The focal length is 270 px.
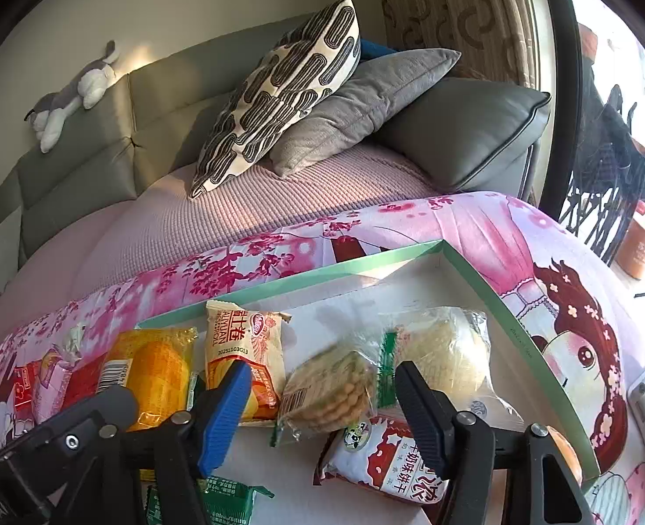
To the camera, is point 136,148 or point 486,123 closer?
point 486,123

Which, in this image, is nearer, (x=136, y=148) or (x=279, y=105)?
(x=279, y=105)

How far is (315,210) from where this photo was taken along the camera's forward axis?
0.373 metres

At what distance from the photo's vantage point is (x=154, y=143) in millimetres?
715

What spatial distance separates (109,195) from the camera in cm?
73.2

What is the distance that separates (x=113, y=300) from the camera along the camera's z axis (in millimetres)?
279

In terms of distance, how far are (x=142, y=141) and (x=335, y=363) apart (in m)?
0.990

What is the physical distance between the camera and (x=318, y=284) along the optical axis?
22.1 cm

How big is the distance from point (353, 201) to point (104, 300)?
1.272 ft

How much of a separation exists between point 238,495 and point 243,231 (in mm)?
321

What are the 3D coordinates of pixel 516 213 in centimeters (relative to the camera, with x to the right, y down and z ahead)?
(26.1, -7.4, 29.5)

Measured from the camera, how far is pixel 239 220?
1.236 ft

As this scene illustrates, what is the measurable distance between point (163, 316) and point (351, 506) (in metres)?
0.205

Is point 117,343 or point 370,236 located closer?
point 117,343

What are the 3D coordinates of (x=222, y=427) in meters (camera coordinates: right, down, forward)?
(-0.034, 0.054, 0.073)

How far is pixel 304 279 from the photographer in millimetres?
217

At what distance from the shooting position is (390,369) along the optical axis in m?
0.128

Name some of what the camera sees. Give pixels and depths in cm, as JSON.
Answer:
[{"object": "red-and-white biscuit bag", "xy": [382, 461], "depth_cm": 10.3}, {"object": "biscuit pack", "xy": [328, 391], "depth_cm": 12.3}]
